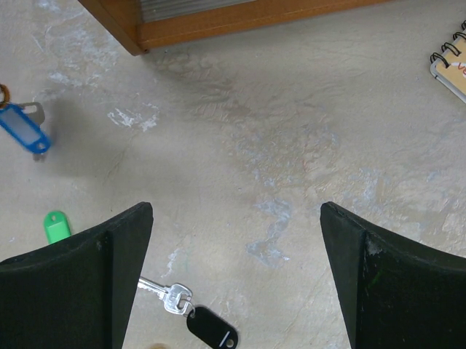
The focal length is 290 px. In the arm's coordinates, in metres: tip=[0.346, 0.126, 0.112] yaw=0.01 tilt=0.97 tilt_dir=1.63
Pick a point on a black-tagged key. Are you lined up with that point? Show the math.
Black-tagged key: pixel (217, 334)
Spot straight below the gripper: (246, 204)
Error right in the image ≈ -0.026 m
Error up in the image ≈ -0.111 m
Image right, in the arm's axes = (cos(yaw), sin(yaw)) = (cos(0.01), sin(0.01)) = (1.000, 0.010)
Image up, in the arm's axes = (-sin(yaw), cos(yaw)) = (-0.010, 1.000)
Move = error right × image right + error up × image up = -0.026 × (1.000, 0.010) + (-0.111) × (-0.010, 1.000) = (-0.025, -0.111) m
New position = tip + move = (0.346, 0.126) + (-0.025, -0.111) = (0.321, 0.015) m
Length of the move = √((-0.025)² + (-0.111)²) = 0.114 m
Lined up (within 0.02 m)? 0.114 ≥ 0.02, so no
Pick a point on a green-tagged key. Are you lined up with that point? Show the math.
Green-tagged key: pixel (55, 223)
Spot straight below the gripper: (246, 204)
Error right in the image ≈ -0.172 m
Error up in the image ≈ -0.016 m
Image right, in the arm's axes = (cos(yaw), sin(yaw)) = (cos(0.01), sin(0.01)) = (1.000, 0.010)
Image up, in the arm's axes = (-sin(yaw), cos(yaw)) = (-0.010, 1.000)
Move = error right × image right + error up × image up = -0.172 × (1.000, 0.010) + (-0.016) × (-0.010, 1.000) = (-0.172, -0.018) m
New position = tip + move = (0.346, 0.126) + (-0.172, -0.018) = (0.174, 0.108) m
Length of the move = √((-0.172)² + (-0.018)²) = 0.173 m
Lined up (within 0.02 m)? 0.173 ≥ 0.02, so no
